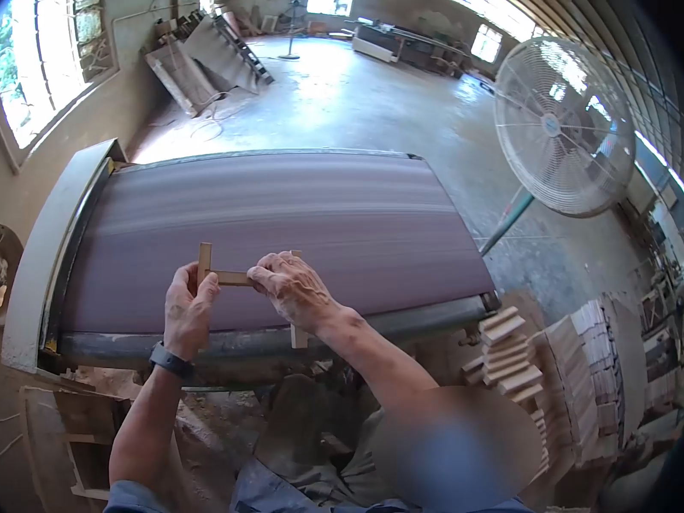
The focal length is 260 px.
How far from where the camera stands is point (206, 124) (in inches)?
84.62

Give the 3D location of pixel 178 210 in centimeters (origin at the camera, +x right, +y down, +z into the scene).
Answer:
(-33.7, -9.7, 46.4)

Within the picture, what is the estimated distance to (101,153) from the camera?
48.5 centimetres

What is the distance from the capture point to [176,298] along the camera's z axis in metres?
0.267

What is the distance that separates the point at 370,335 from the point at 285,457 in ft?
1.075

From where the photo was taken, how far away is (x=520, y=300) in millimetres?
754

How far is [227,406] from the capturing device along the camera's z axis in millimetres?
919

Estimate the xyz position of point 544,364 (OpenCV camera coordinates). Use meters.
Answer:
(0.677, 0.344, 0.616)

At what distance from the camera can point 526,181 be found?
717 millimetres

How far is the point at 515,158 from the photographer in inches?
28.89

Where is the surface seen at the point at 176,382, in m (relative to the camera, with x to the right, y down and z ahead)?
(-0.193, 0.151, 0.239)

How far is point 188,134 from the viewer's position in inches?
78.63

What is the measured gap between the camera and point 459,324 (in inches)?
19.51
